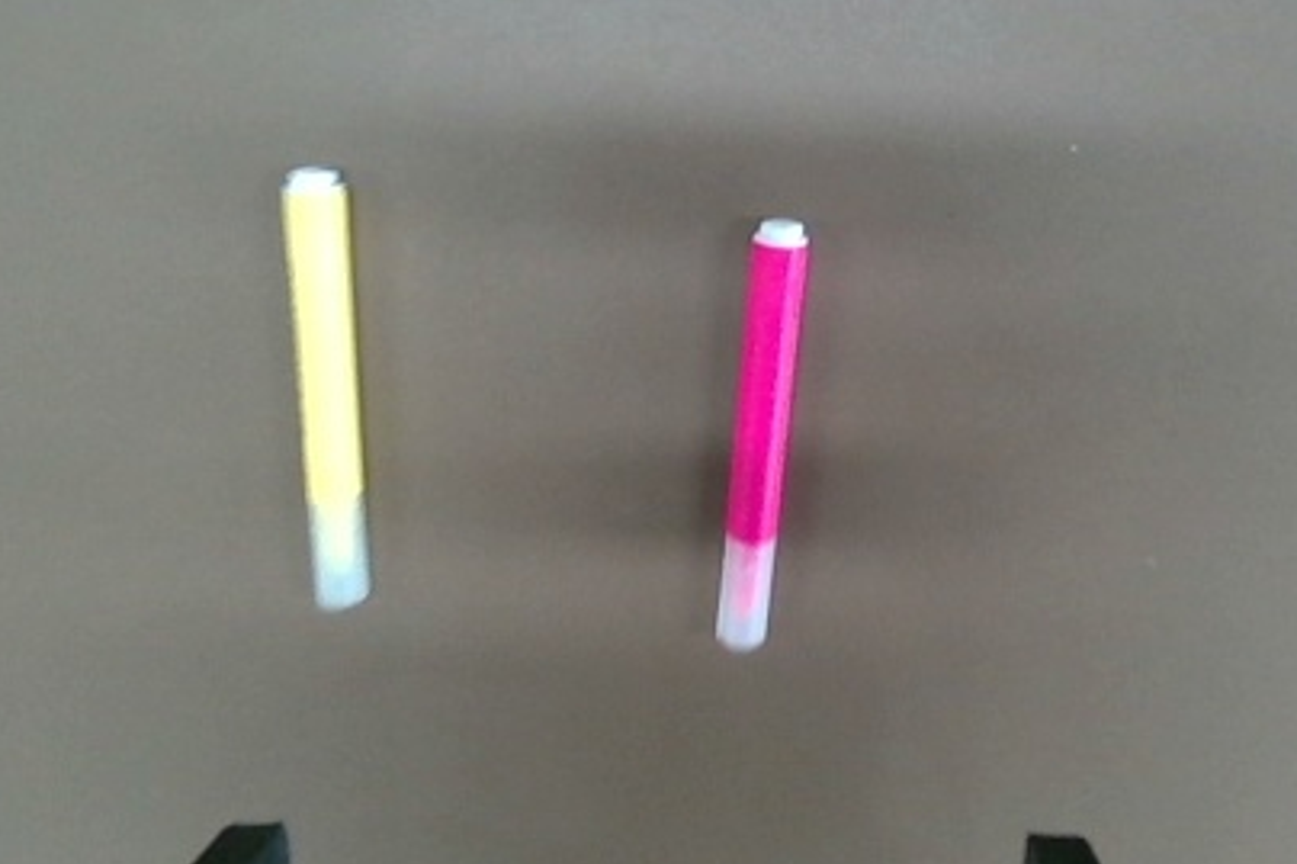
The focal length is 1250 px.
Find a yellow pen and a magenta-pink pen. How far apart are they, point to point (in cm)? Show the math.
Yellow pen: pixel (316, 194), depth ≈ 34.5 cm
Magenta-pink pen: pixel (775, 319), depth ≈ 35.5 cm
Offset across the image ≈ 13.2 cm
Depth offset = 35.5 − 34.5 = 1.0 cm
Straight-line distance = √(offset across the image² + depth offset²) = √(13.2² + 1.0²) = 13.2 cm
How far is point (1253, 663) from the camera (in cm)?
40.4
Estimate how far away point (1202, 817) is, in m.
0.42
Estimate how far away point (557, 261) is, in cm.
36.0
